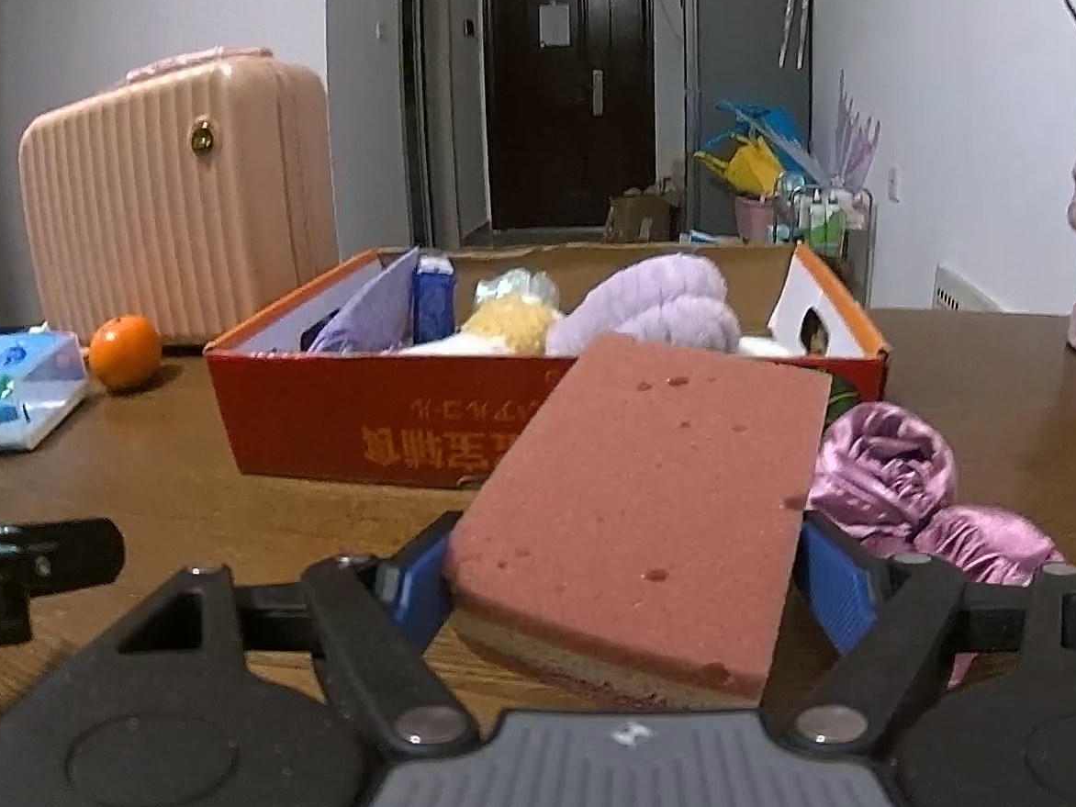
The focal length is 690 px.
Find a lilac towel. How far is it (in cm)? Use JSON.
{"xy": [661, 308], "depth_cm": 28.2}
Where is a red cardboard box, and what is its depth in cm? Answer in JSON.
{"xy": [358, 427], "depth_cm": 30.0}
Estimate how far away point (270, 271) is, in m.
0.474
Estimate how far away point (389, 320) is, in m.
0.382
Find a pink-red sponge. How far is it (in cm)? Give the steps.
Position in the image: (643, 500)
Endpoints: (485, 484), (795, 550)
Size in the image = sqrt((795 - 485)^2 + (550 - 484)^2) = 317 px
True size: about 6.3 cm
Distance = focal length * true size / size in the image = 690 * 6.3 / 317 = 13.7 cm
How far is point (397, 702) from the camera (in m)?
0.060
